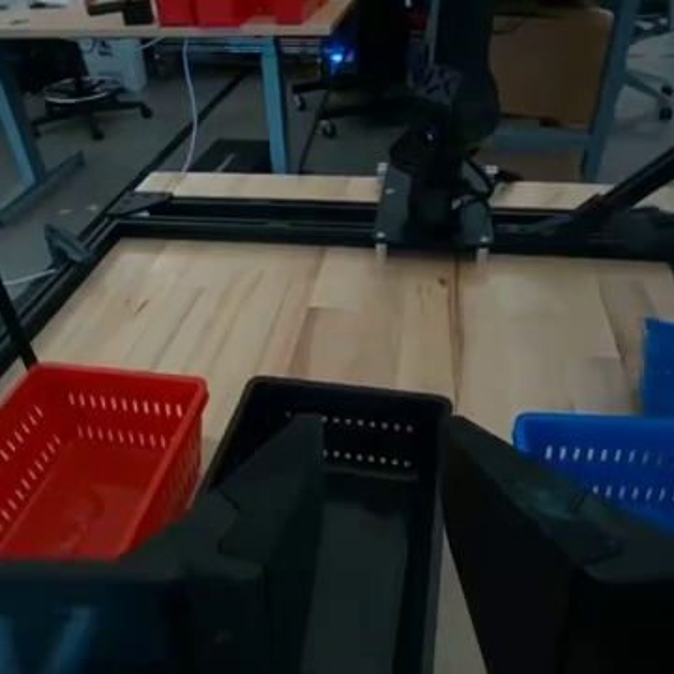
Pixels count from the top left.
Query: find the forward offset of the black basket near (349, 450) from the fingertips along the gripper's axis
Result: The forward offset of the black basket near (349, 450) from the gripper's fingertips along the gripper's axis is 22.3 centimetres.
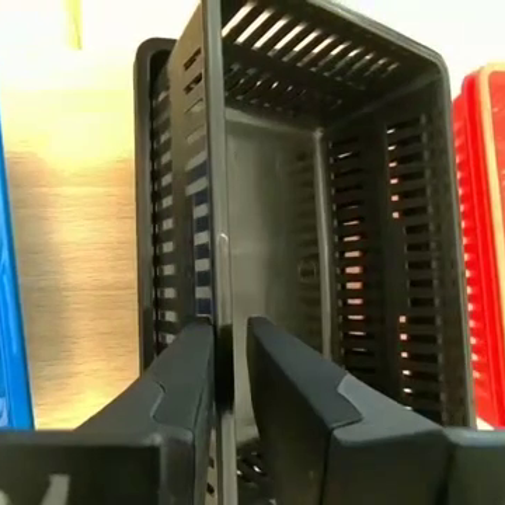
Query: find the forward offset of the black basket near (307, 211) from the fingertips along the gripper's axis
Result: The forward offset of the black basket near (307, 211) from the gripper's fingertips along the gripper's axis is 11.3 centimetres.
